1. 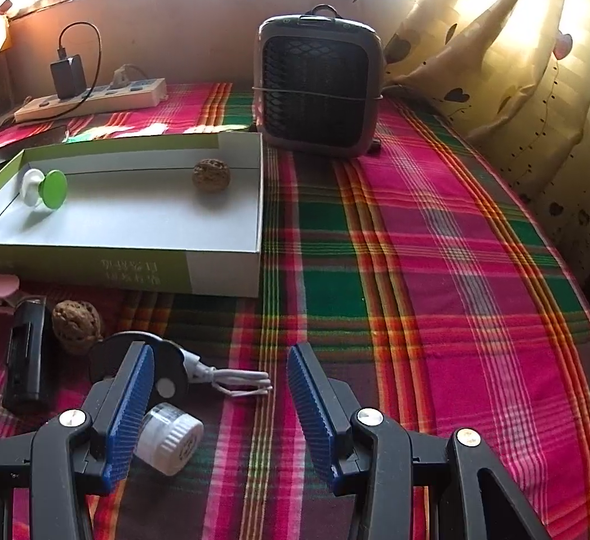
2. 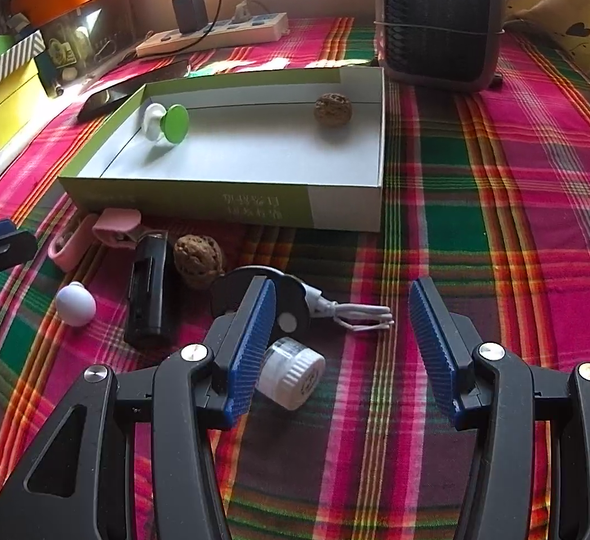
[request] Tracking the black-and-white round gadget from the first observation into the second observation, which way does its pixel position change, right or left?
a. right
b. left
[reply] a. right
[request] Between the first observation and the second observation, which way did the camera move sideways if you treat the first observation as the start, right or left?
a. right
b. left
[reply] b. left
